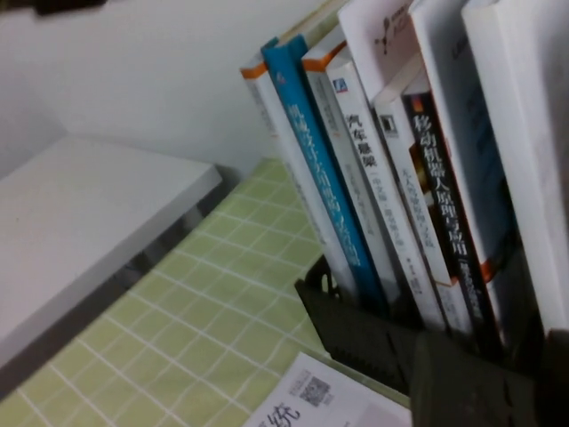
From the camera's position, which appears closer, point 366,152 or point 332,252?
point 366,152

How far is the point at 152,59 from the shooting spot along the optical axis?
808mm

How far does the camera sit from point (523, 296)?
1.137 ft

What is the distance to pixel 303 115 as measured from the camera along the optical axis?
33.2 cm

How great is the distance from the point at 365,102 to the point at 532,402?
0.184 meters

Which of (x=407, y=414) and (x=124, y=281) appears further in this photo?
(x=124, y=281)

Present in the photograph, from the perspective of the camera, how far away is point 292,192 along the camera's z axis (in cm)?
69.6

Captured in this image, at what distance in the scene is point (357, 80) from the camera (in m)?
0.278

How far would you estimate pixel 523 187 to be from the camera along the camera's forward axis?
0.230 metres

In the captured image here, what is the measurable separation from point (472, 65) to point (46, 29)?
0.892 metres

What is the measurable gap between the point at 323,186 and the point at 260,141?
0.432m

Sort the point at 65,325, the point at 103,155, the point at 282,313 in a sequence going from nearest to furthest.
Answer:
the point at 282,313, the point at 65,325, the point at 103,155

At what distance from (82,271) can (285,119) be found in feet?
1.669

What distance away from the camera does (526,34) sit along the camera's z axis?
0.670ft

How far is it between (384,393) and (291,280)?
179mm

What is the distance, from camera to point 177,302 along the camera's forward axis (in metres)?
0.610

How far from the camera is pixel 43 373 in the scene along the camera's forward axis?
1.975ft

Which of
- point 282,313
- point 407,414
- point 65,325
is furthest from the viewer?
point 65,325

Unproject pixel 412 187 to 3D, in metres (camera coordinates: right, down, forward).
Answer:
(0.075, -0.018, 0.299)

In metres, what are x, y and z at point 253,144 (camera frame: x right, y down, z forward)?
(-0.035, -0.112, 0.801)

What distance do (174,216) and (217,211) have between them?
0.119 meters

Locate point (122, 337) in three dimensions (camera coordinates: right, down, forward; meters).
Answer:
(-0.172, 0.131, 0.597)
